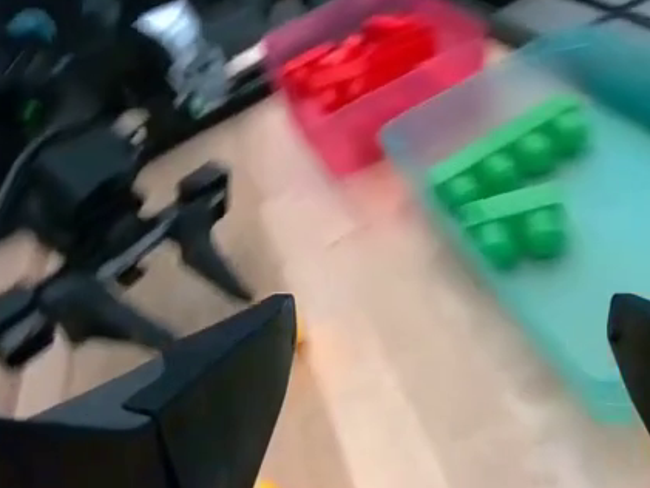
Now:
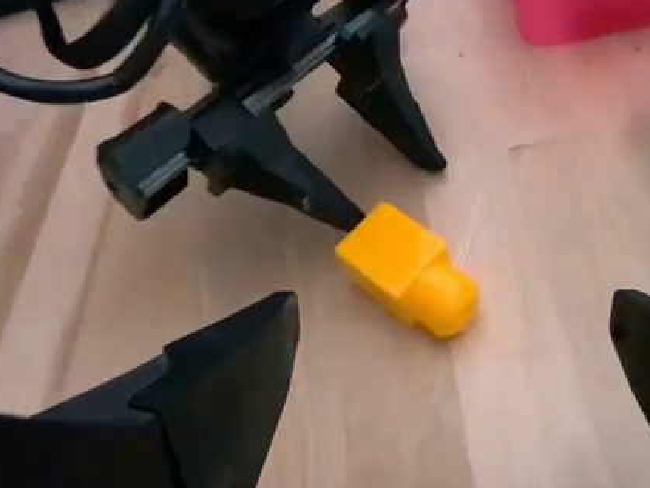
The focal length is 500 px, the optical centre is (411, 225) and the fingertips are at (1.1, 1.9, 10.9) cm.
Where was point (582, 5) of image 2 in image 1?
[358, 147]
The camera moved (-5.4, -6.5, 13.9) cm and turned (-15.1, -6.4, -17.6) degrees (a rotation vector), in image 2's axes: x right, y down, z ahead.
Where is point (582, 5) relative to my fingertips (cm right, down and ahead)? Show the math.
In image 1: (358, 147)
Lens distortion: small
With the camera's turn undone = (358, 147) rotated by (15.1, 6.4, 17.6) degrees = (461, 0)
Disparity in x = 461 − 582 = -121 px
Pixels from centre = 461 − 411 = 50 px
Depth = (focal length × move right − pixels from centre × move ahead) / disparity = (500 × (-5.4) − 50 × 13.9) / (-121) = (-2700 − 695) / (-121) = -3395 / (-121) = 28.1 cm
Right of the camera ≈ 9.7 cm
Down from the camera ≈ -12.5 cm
From the fingertips = (right, down, depth) − fingertips = (9.7, -12.5, 28.1) − (1.1, 1.9, 10.9) = (8.6, -14.4, 17.2) cm
If I closed now, would that point be between the fingertips? no
